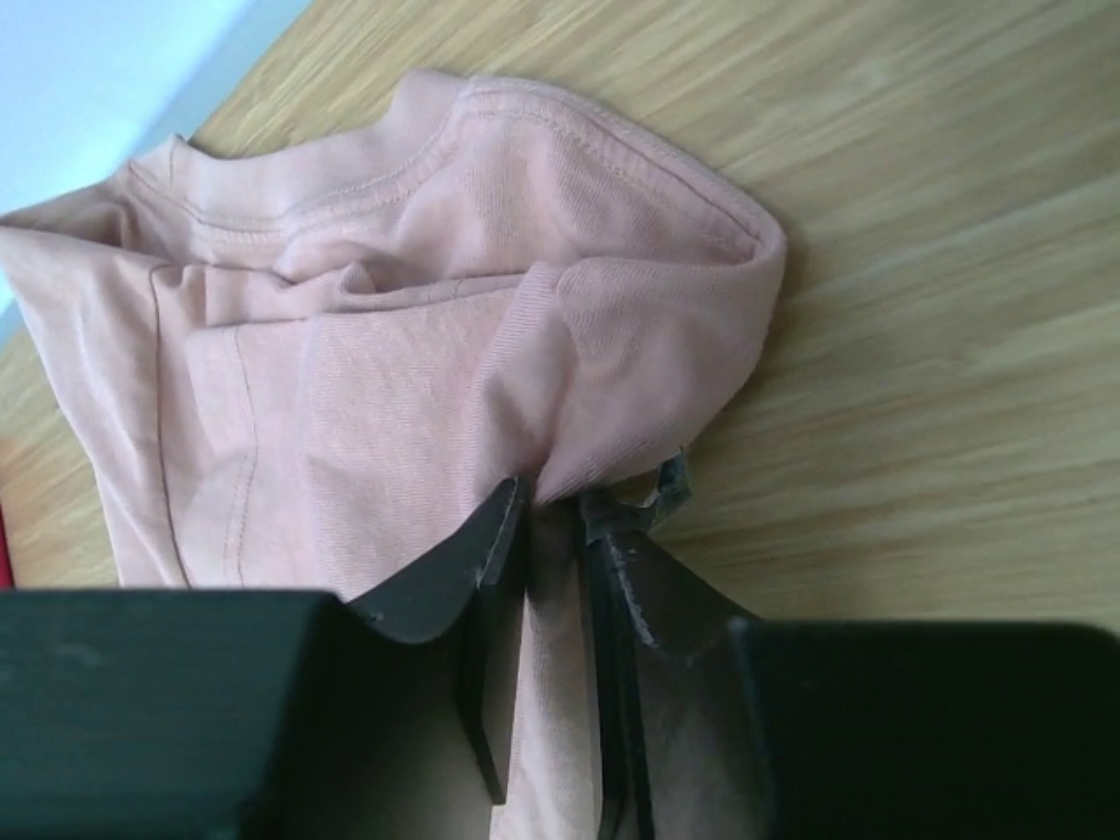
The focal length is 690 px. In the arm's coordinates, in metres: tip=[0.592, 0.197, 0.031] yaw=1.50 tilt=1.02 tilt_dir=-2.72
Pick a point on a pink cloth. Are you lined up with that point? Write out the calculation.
Pink cloth: at (212, 293)
Going straight down, the gripper lands at: (549, 501)
Error right in the image ≈ -0.125 m
Error up in the image ≈ 0.054 m
Image right, in the arm's axes = (cos(yaw), sin(yaw)) = (cos(1.50), sin(1.50)) = (0.071, 0.997)
Image up, in the arm's axes = (-sin(yaw), cos(yaw)) = (-0.997, 0.071)
Move = error right × image right + error up × image up = -0.125 × (0.071, 0.997) + 0.054 × (-0.997, 0.071) = (-0.063, -0.121) m
New position = tip + move = (0.592, 0.197) + (-0.063, -0.121) = (0.529, 0.076) m
Length of the move = √((-0.063)² + (-0.121)²) = 0.136 m
Lined up (within 0.02 m)? 0.136 ≥ 0.02, so no
